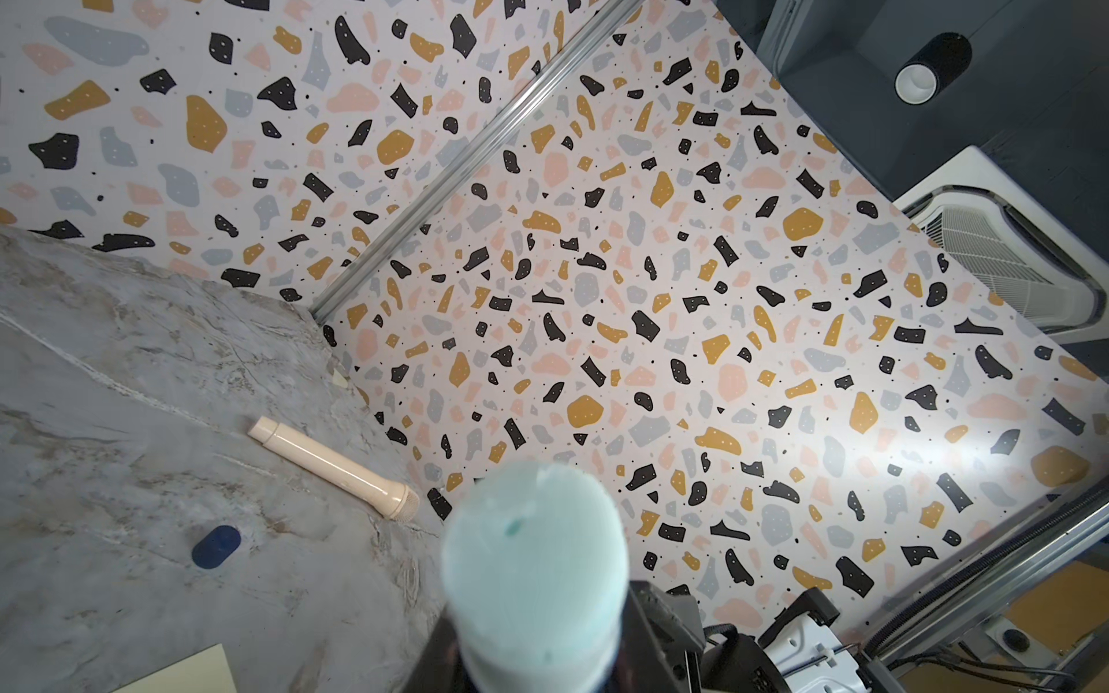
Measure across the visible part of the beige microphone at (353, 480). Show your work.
Real span ≈ 22.8 cm
Opposite edges: (251, 427), (415, 512)
Apparent span = √((415 − 251)² + (512 − 427)²) = 185 px
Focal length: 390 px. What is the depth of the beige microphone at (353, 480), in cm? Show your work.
Depth = focal length × real span ÷ apparent span = 390 × 22.8 ÷ 185 = 48.1 cm
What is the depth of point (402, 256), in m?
0.792
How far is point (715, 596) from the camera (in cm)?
65.5
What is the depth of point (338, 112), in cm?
54.4
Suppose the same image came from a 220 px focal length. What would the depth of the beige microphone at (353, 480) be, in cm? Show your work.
Depth = focal length × real span ÷ apparent span = 220 × 22.8 ÷ 185 = 27.1 cm
